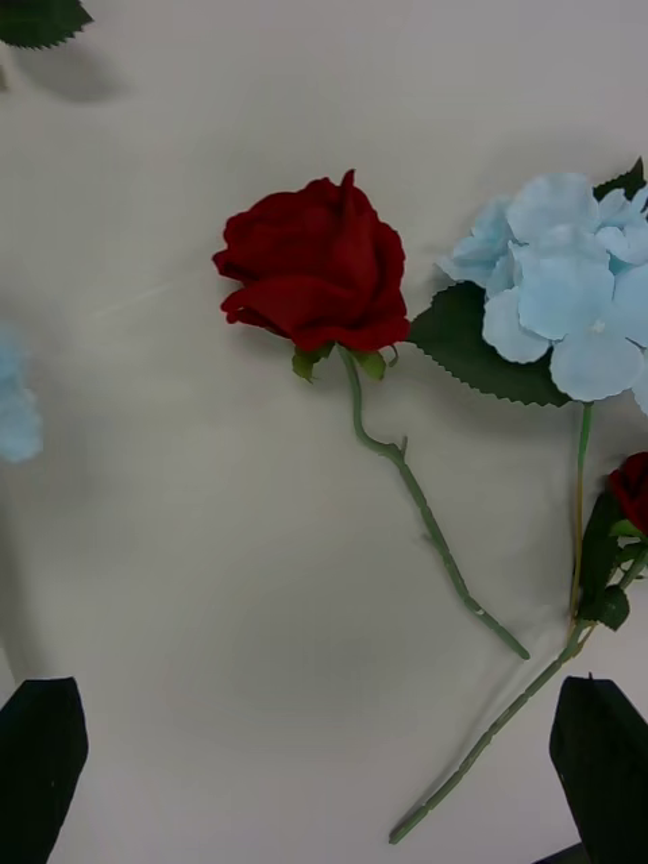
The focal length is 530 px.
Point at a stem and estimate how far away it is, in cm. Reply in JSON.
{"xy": [394, 454], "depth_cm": 29.5}
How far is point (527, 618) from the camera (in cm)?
33.8
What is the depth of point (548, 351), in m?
0.238
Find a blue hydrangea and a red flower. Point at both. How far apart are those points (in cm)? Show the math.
Blue hydrangea: at (20, 429), depth ≈ 23.8 cm
Red flower: at (316, 265), depth ≈ 21.0 cm
Gap across the image ≈ 14.9 cm
Depth gap = 23.8 - 21.0 = 2.8 cm
Distance = sqrt(gap across the image^2 + depth gap^2) = sqrt(14.9^2 + 2.8^2) = 15.2 cm
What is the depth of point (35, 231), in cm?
23.8
